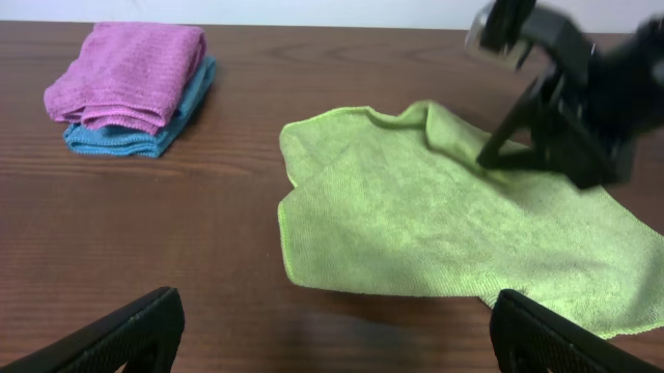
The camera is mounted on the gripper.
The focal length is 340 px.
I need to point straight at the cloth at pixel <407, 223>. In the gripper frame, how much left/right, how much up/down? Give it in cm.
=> Right by 6.0 centimeters, down by 7.5 centimeters
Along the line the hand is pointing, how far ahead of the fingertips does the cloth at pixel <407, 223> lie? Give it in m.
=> 0.163 meters
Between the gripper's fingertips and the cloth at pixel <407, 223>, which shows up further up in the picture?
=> The cloth at pixel <407, 223>
